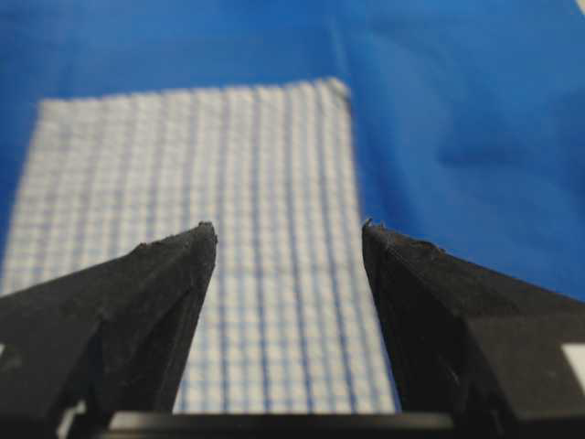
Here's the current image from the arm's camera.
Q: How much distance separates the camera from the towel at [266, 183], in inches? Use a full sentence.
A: The towel at [266, 183] appears at a camera distance of 17.0 in.
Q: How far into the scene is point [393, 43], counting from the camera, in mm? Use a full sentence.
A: The distance from the camera to point [393, 43] is 502 mm.
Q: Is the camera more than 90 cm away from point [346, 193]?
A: No.
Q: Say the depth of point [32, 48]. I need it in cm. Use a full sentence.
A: The distance from the camera to point [32, 48] is 50.1 cm.
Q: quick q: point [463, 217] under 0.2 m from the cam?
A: No.
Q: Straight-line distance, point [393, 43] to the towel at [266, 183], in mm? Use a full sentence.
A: From point [393, 43] to the towel at [266, 183] it is 180 mm.
